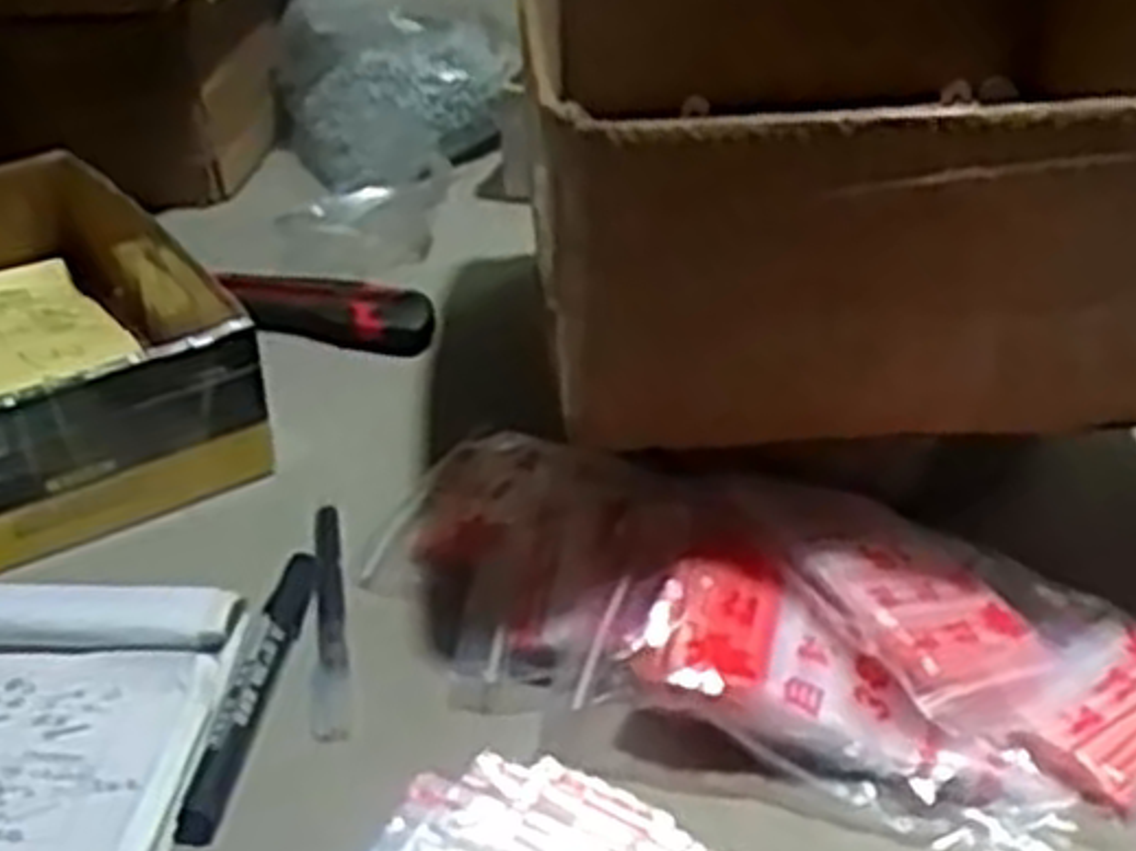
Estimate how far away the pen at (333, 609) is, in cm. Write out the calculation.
Edges: (330, 505), (330, 742)
Physical size across the line of sight ≈ 9.1 cm
Apparent size = 742 - 505 = 237 px
Focal length ≈ 1560 px
Depth = focal length * physical size / apparent size = 1560 * 9.1 / 237 = 59.9 cm
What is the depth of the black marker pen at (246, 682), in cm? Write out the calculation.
Edges: (307, 552), (184, 844)
Physical size across the line of sight ≈ 11.4 cm
Apparent size = sqrt((307 - 184)^2 + (844 - 552)^2) = 317 px
Depth = focal length * physical size / apparent size = 1560 * 11.4 / 317 = 56.1 cm
